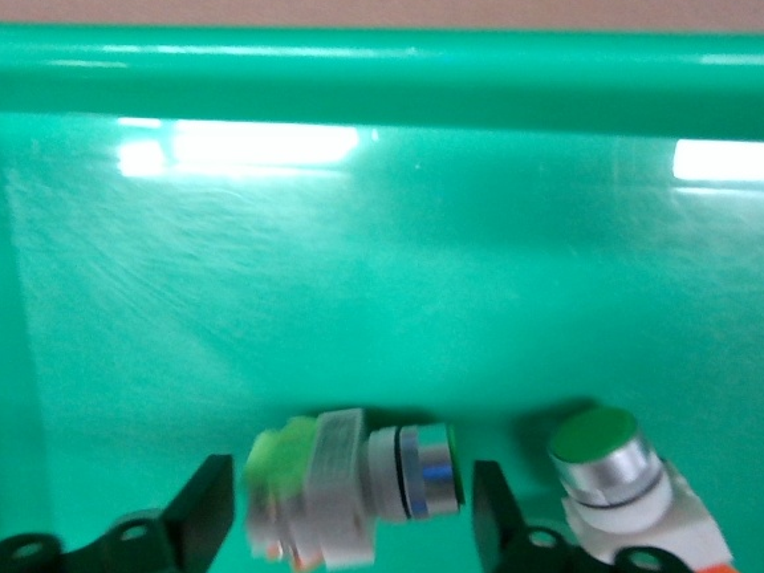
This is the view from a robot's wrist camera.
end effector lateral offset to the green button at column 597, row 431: 2.8 inches right
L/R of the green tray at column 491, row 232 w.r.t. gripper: Right
